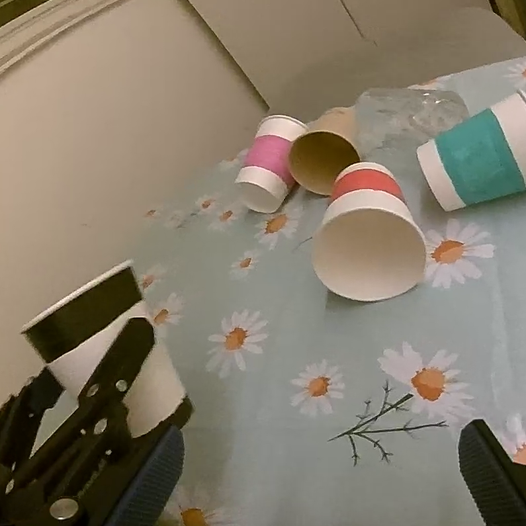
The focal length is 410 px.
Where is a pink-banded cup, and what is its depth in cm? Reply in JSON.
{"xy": [270, 164], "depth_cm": 38.5}
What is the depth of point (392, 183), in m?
0.275
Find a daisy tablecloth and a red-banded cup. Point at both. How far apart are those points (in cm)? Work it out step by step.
Daisy tablecloth: at (522, 346), depth ≈ 20.6 cm
Red-banded cup: at (366, 240), depth ≈ 24.5 cm
Offset in the image plane ≈ 10.5 cm
Depth offset = 24.5 - 20.6 = 3.9 cm
Distance = sqrt(offset in the image plane^2 + depth offset^2) = sqrt(10.5^2 + 3.9^2) = 11.2 cm
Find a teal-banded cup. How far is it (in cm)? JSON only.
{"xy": [489, 154], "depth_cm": 23.0}
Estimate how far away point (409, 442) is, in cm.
21.1
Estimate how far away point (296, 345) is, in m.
0.296
